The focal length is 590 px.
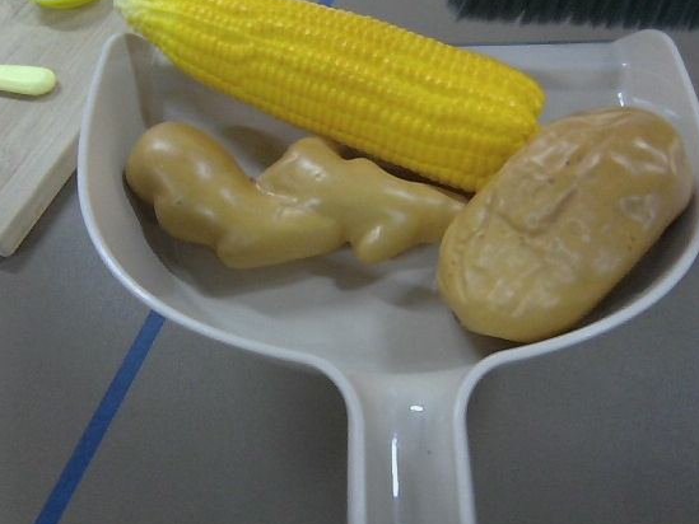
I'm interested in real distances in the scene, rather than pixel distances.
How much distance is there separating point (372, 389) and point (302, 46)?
116mm

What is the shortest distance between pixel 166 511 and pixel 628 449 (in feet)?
0.70

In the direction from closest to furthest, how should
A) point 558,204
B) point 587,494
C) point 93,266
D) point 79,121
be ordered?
1. point 558,204
2. point 587,494
3. point 93,266
4. point 79,121

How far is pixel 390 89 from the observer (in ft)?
0.64

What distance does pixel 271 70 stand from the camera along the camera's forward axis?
0.658 ft

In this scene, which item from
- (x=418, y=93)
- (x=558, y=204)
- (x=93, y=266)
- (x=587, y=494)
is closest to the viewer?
(x=558, y=204)

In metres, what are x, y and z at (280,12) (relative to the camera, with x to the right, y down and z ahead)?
(-0.023, -0.085, 0.201)

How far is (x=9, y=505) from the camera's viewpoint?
0.893 feet

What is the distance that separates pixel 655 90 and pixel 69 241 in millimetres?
309

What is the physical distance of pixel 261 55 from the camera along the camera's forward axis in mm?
200

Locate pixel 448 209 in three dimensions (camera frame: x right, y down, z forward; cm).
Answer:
(3.3, -1.7, 19.3)

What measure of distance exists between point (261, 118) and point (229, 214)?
5.4 centimetres

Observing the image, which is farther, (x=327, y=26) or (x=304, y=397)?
(x=304, y=397)

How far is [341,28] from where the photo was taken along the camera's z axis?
0.20 m

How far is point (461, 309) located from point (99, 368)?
21.3 cm

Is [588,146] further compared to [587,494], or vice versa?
[587,494]

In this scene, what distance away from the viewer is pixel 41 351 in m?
0.31

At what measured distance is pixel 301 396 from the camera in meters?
0.29

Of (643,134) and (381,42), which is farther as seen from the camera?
(381,42)

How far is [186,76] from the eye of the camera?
0.22 m

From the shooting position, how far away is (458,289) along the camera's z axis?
169 millimetres

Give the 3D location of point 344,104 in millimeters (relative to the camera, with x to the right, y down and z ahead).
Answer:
(-2, -53, 199)

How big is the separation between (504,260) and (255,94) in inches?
4.09
